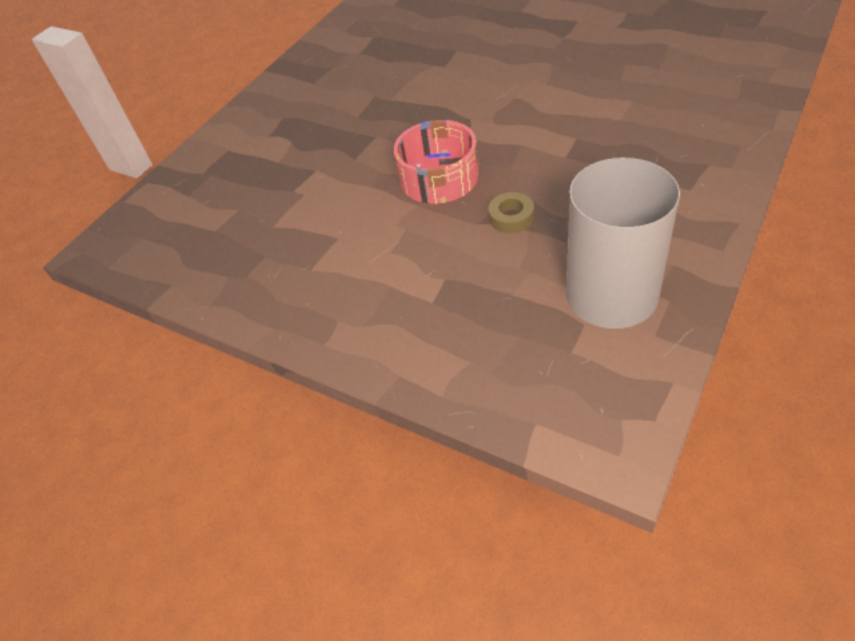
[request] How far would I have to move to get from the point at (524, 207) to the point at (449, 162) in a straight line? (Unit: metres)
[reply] 0.161 metres
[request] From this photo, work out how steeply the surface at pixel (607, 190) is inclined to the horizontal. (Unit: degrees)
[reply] 90°
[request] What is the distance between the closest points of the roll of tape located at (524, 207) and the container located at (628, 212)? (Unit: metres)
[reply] 0.097 metres
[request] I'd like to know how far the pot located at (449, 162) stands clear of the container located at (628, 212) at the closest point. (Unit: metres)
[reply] 0.206 metres
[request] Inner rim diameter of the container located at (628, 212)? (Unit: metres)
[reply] 0.103 metres
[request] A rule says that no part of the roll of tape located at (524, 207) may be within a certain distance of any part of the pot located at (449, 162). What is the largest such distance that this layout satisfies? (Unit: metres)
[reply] 0.051 metres
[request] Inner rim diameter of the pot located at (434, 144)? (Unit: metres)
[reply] 0.103 metres
